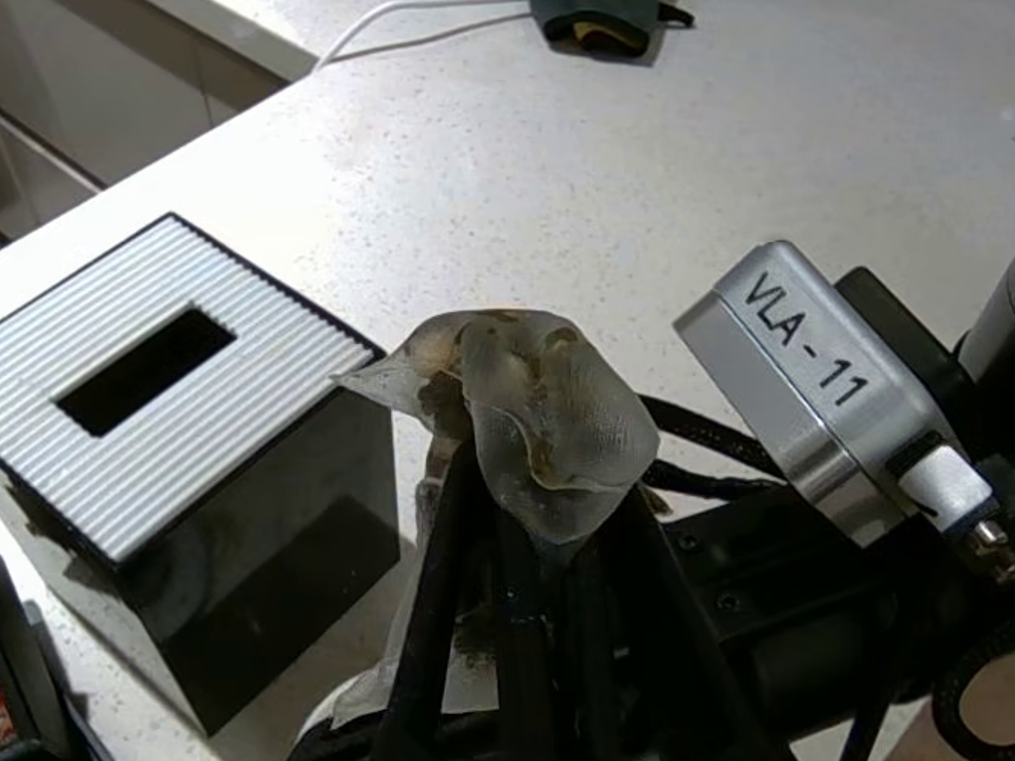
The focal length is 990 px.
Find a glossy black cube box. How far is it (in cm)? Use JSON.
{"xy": [169, 449], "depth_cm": 36.0}
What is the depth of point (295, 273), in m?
0.632
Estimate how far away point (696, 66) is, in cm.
77.1
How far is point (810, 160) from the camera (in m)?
0.704
